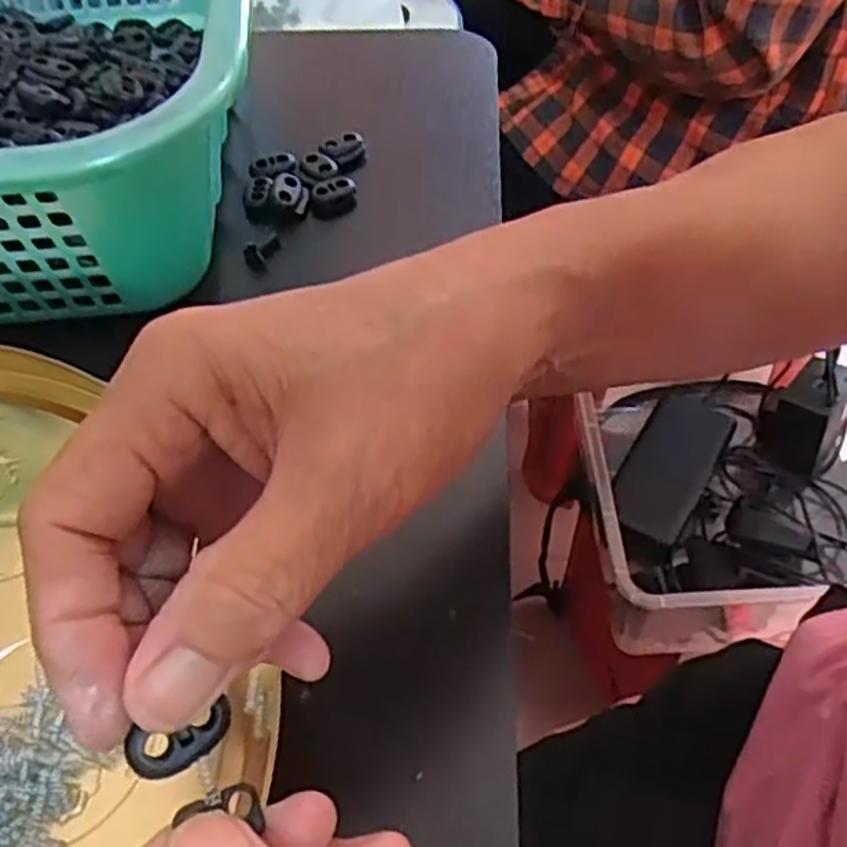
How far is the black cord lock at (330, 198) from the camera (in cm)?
39.5
